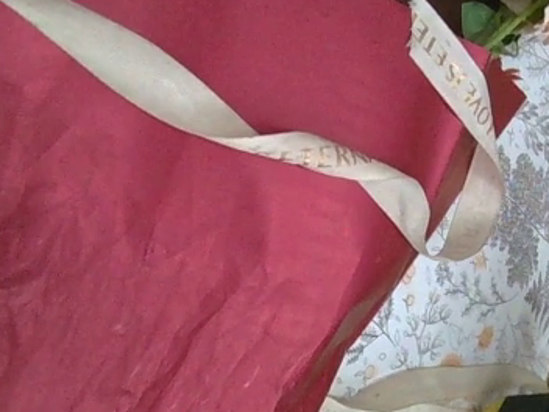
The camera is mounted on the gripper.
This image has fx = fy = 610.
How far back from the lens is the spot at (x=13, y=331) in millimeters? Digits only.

211

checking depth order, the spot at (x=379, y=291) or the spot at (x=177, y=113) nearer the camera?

spot at (x=177, y=113)

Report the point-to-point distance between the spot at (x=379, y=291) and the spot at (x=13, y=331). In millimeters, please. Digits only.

174

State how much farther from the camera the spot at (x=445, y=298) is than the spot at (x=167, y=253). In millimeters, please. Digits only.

179

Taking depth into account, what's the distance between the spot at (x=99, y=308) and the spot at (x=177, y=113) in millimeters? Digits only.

77

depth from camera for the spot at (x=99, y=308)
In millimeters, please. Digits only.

228

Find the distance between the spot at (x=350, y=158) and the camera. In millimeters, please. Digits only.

259

